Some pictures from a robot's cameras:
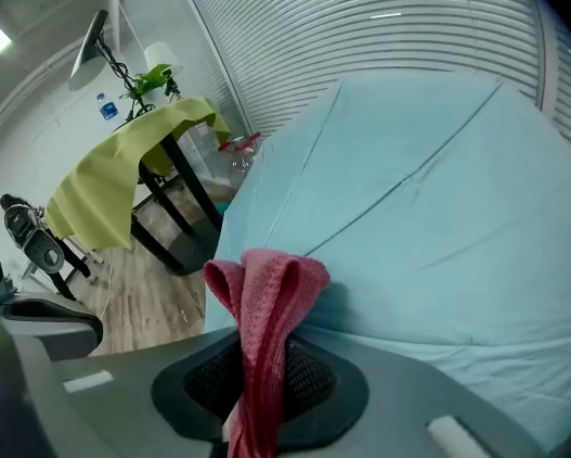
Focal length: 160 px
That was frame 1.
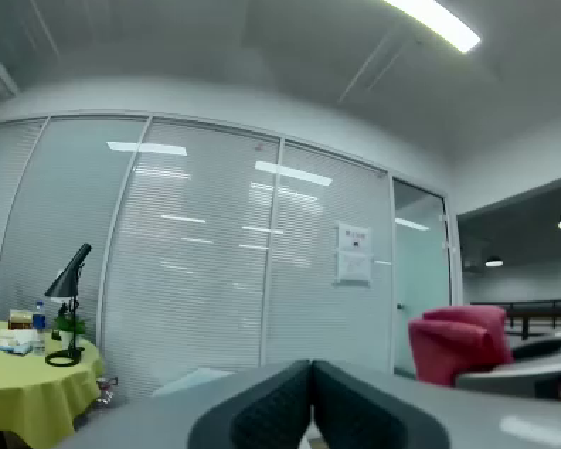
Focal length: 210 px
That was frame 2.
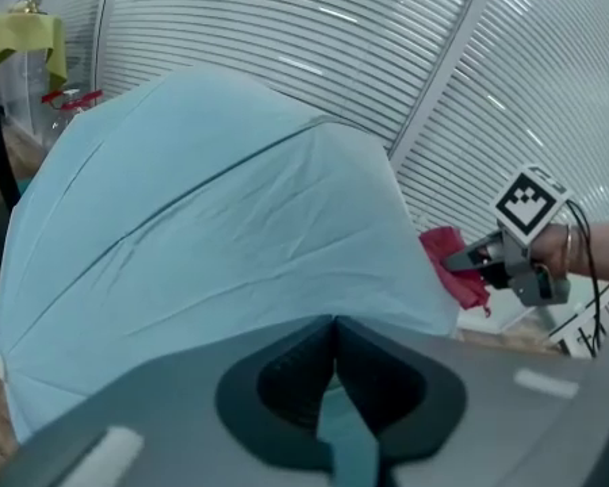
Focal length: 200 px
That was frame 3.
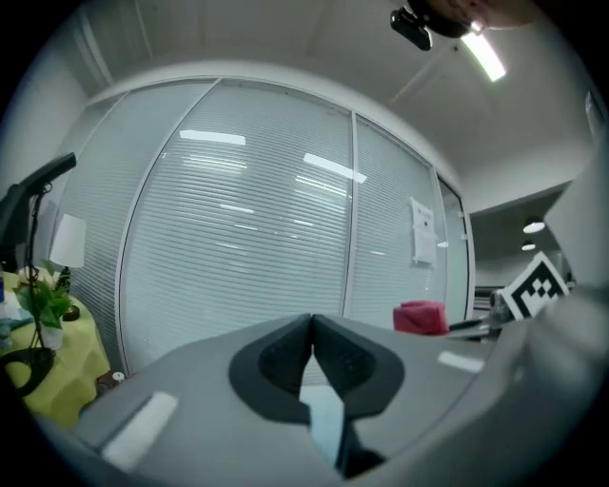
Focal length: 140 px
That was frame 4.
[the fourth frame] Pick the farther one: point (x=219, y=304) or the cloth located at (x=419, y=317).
That's point (x=219, y=304).
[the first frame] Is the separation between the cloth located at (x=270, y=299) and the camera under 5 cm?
Nope
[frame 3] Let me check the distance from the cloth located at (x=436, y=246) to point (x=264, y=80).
Straight line: 53.5 cm.
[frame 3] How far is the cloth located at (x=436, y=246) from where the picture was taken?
28.1 cm, roughly.
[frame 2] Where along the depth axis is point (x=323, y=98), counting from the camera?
About 231.1 cm.
